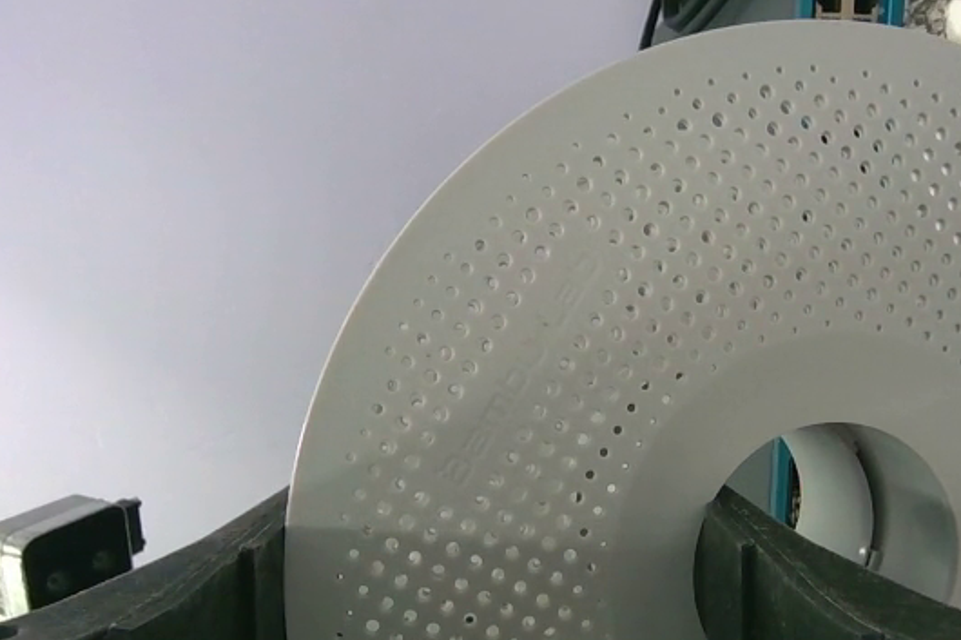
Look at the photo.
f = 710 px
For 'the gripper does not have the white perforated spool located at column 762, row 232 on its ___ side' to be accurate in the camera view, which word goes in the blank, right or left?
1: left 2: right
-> 1
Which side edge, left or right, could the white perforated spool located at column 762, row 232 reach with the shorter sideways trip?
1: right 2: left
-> 1
